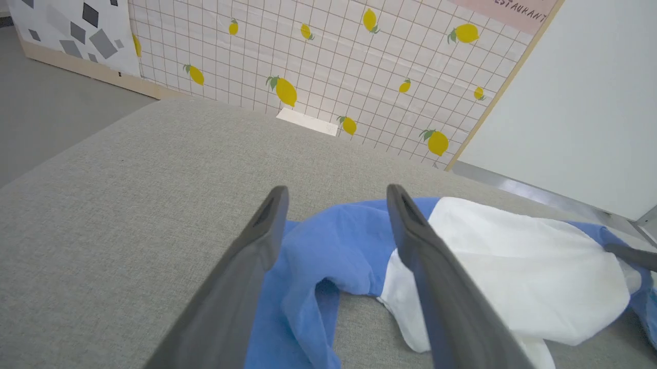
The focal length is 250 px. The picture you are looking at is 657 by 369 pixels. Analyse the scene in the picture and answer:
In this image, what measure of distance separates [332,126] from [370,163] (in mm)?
562

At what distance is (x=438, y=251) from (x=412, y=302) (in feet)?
0.540

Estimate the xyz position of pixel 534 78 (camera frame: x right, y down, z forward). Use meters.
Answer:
(0.749, -0.353, 0.877)

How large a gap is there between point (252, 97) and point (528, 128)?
3.596ft

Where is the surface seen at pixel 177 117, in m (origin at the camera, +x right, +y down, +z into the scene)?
(-0.220, -0.086, 0.365)

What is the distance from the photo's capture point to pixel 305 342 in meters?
0.163

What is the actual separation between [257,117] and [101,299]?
1.069 feet

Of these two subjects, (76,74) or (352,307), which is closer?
(352,307)

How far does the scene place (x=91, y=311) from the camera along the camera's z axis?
0.529 ft

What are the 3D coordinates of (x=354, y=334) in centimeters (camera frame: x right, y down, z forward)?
(2.2, 12.5, 19.4)

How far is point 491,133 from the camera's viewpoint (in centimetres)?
102.5

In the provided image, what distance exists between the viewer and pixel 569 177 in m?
1.085

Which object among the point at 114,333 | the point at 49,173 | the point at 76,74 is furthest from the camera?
the point at 76,74

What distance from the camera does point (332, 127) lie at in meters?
0.919

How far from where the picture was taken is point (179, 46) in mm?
856

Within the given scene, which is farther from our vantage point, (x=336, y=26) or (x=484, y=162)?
(x=484, y=162)

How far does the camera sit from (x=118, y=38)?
869 millimetres

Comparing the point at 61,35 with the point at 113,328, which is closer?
the point at 113,328

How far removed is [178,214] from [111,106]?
1.012 m

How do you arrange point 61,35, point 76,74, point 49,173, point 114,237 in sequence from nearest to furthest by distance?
point 114,237 < point 49,173 < point 61,35 < point 76,74

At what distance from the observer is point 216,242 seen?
223 mm

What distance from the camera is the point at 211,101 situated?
0.437 m

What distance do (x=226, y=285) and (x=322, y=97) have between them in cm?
87.6
